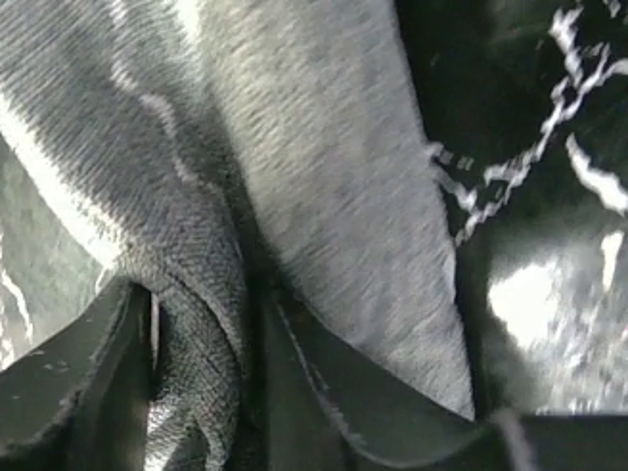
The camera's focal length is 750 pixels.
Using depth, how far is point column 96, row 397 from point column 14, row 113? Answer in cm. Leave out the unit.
5.7
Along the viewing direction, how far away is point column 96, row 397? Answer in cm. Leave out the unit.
8.2
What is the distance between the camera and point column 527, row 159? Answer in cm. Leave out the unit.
12.1
